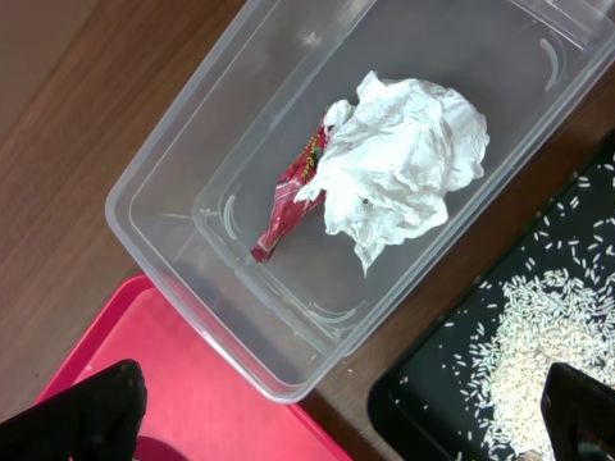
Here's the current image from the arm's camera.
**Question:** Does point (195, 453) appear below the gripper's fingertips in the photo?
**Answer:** yes

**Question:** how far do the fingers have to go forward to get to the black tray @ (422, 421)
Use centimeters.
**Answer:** 15.3 cm

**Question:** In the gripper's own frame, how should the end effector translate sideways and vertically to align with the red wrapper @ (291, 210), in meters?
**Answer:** left 0.042 m, down 0.052 m

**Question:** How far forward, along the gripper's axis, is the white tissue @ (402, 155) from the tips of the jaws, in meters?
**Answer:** 0.216 m

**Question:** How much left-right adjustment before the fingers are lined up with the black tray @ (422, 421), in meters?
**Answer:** right 0.059 m

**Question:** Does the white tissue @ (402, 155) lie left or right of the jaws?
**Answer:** right

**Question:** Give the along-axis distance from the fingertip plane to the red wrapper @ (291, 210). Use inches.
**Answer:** 9.2 in

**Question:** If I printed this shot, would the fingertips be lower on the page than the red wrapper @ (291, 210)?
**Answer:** yes

